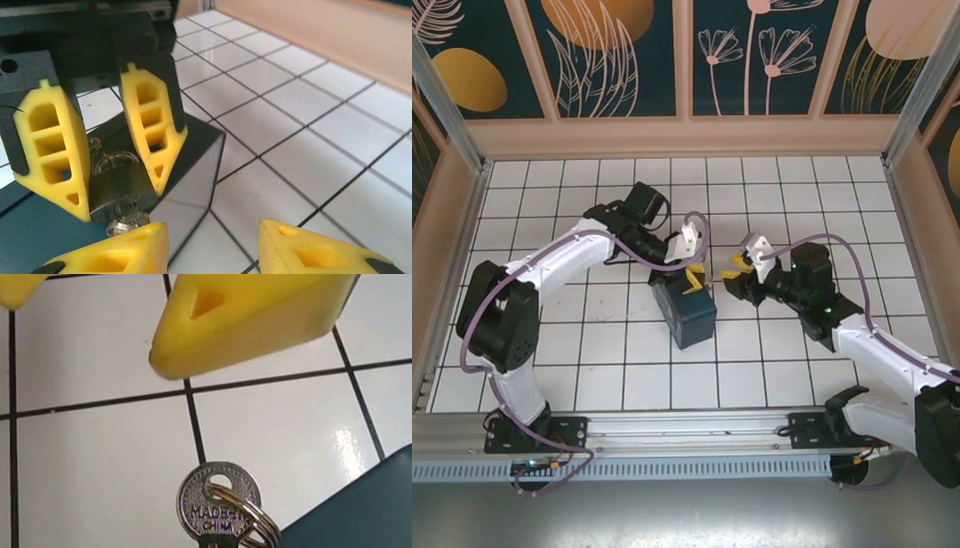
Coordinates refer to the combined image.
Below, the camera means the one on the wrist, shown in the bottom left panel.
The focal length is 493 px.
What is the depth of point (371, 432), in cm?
28.3
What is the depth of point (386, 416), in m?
0.288
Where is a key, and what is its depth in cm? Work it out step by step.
Location: (216, 506)
Edges: (178, 514), (248, 514)
Size in pixels = 248 - 178 = 70 px
Physical size ≈ 1.5 cm
Depth = focal length × physical size / size in pixels = 493 × 1.5 / 70 = 10.6 cm
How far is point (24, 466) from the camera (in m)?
0.261
